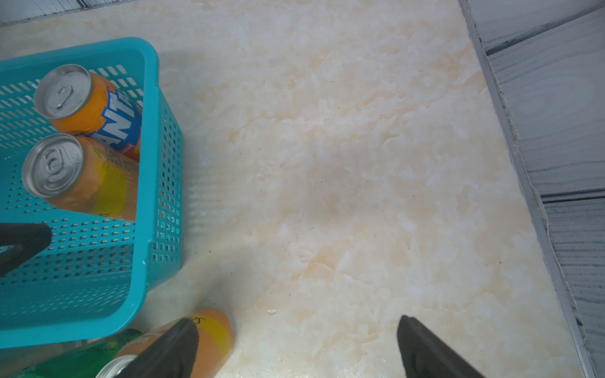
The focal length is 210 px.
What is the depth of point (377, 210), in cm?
26.2
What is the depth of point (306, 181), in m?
0.277
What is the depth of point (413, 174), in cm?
26.7
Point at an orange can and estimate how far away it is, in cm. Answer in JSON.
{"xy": [74, 172], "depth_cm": 17.6}
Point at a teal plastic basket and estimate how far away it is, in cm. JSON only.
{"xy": [74, 294], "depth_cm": 23.6}
